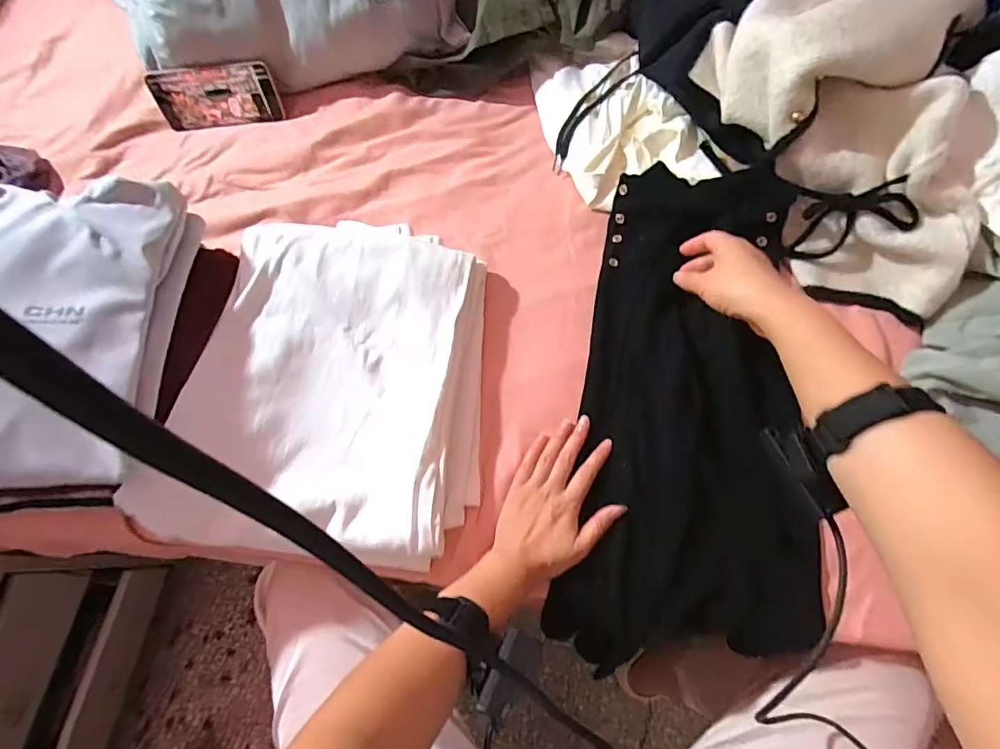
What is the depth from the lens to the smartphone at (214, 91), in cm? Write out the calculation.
Edges: (156, 102), (276, 88)
Actual size parallel to the image plane ≈ 17.7 cm
Size in the image = √((276 − 156)² + (102 − 88)²) = 121 px
Focal length ≈ 480 px
Distance from the camera = focal length × actual size ÷ size in the image = 480 × 17.7 ÷ 121 = 70.2 cm
